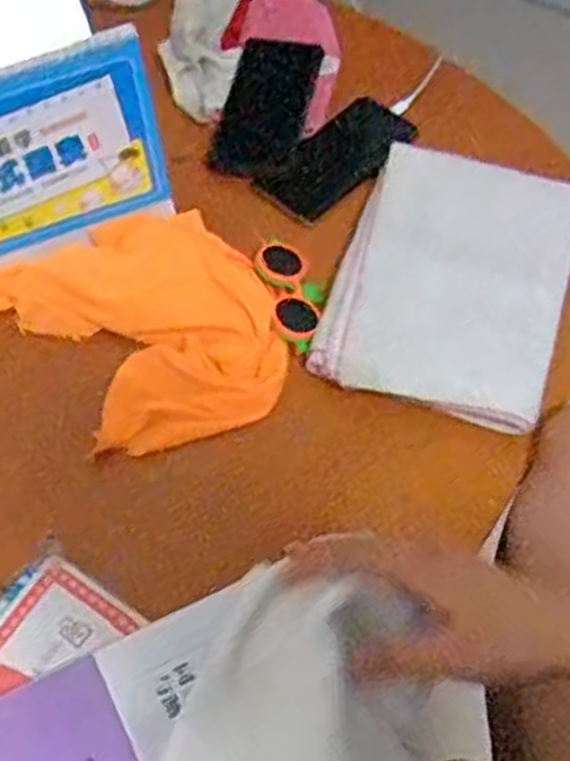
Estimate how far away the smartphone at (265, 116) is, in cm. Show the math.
Opposite edges: (288, 41), (243, 178)
True size across the view ≈ 13.5 cm
Apparent size = √((288 - 243)² + (178 - 41)²) = 144 px
Focal length ≈ 900 px
Depth = focal length × true size / apparent size = 900 × 13.5 / 144 = 84.4 cm
